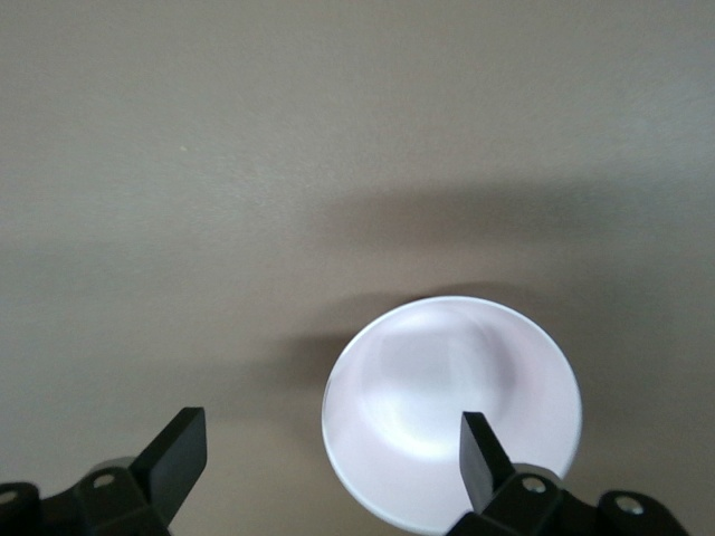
**Give a pixel on the pink bowl, and its distance along the optical axis in metres.**
(447, 407), 0.241 m

